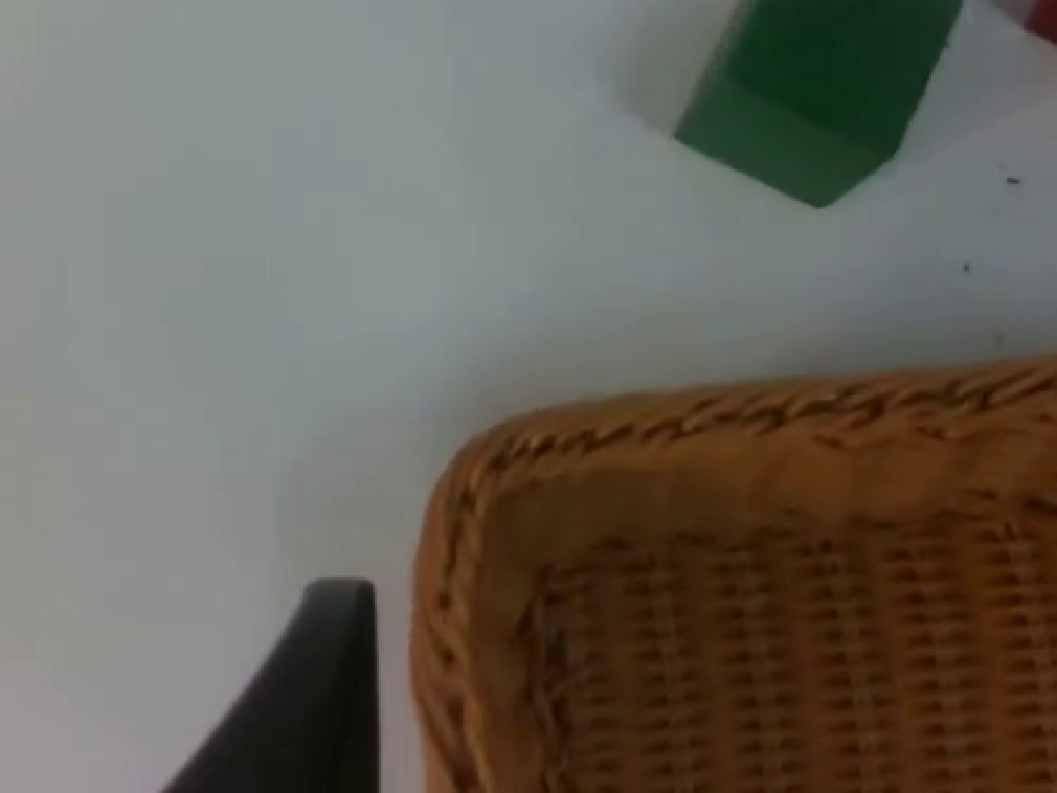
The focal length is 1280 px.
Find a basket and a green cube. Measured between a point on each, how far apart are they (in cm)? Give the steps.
Basket: at (783, 584), depth ≈ 33.7 cm
Green cube: at (811, 91), depth ≈ 32.7 cm
Gap in the image plane ≈ 12.7 cm
Depth gap = 33.7 − 32.7 = 1.0 cm
Distance = √(gap in the image plane² + depth gap²) = √(12.7² + 1.0²) = 12.7 cm
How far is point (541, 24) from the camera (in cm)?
37.9
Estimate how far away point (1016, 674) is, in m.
0.335
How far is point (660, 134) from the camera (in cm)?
37.3
